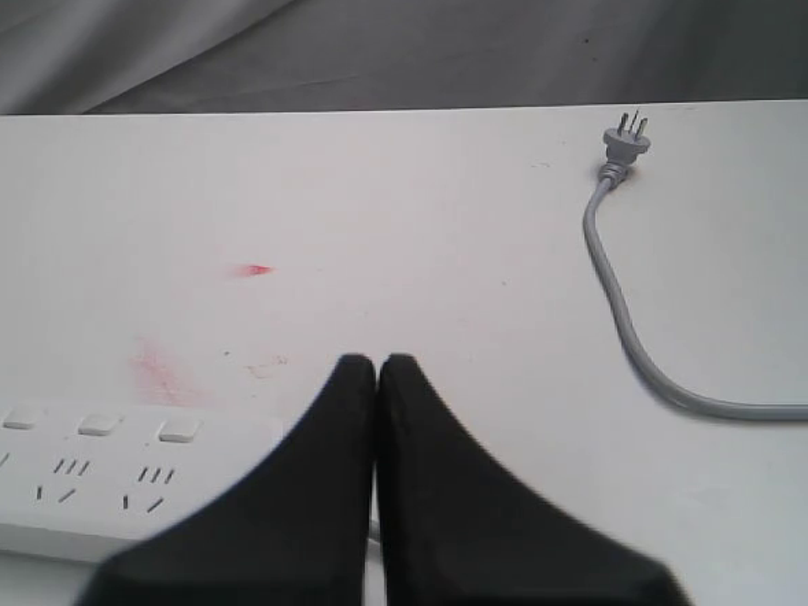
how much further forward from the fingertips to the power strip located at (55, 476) 153 mm forward.
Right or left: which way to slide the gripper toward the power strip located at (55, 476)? The power strip located at (55, 476)? left.
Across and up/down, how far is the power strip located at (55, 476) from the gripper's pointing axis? It's 141 mm left and 131 mm down in the gripper's frame.
